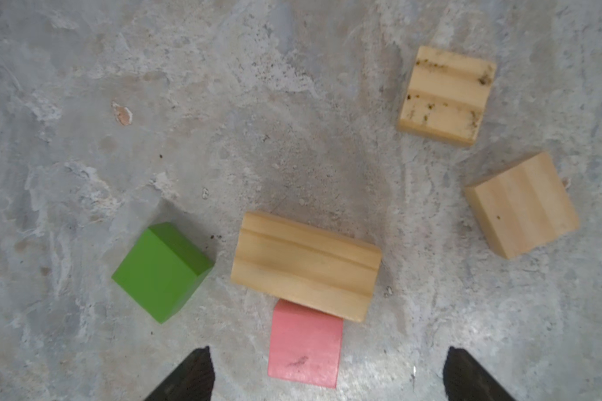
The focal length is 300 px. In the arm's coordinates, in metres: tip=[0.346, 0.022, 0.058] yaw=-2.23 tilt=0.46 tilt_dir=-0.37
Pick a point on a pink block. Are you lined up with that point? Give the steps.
Pink block: at (304, 344)
Where the gripper would land: (333, 322)
Gap right in the picture ≈ -0.013 m
Gap up in the picture ≈ -0.010 m
Picture right, in the arm's axes = (cos(yaw), sin(yaw)) = (cos(-2.23), sin(-2.23)) = (-0.612, -0.790)
Picture up, in the arm's axes = (-sin(yaw), cos(yaw)) = (0.790, -0.612)
Move = gap right × picture right + gap up × picture up = -0.013 × (-0.612, -0.790) + (-0.010) × (0.790, -0.612) = (0.000, 0.016) m
Goal = tip + move = (0.346, 0.022) + (0.000, 0.016) = (0.346, 0.038) m
Length of the move = √(0.000² + 0.016²) = 0.016 m
Lined up (within 0.02 m)? 0.016 < 0.02, so yes
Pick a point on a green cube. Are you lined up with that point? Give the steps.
Green cube: at (161, 271)
Where the gripper would land: (333, 322)
Gap right in the picture ≈ -0.077 m
Gap up in the picture ≈ 0.019 m
Picture right, in the arm's axes = (cos(yaw), sin(yaw)) = (cos(-2.23), sin(-2.23)) = (-0.612, -0.790)
Picture up, in the arm's axes = (-sin(yaw), cos(yaw)) = (0.790, -0.612)
Move = gap right × picture right + gap up × picture up = -0.077 × (-0.612, -0.790) + 0.019 × (0.790, -0.612) = (0.062, 0.049) m
Goal = tip + move = (0.346, 0.022) + (0.062, 0.049) = (0.408, 0.071) m
Length of the move = √(0.062² + 0.049²) = 0.079 m
Lined up (within 0.02 m)? 0.079 ≥ 0.02, so no
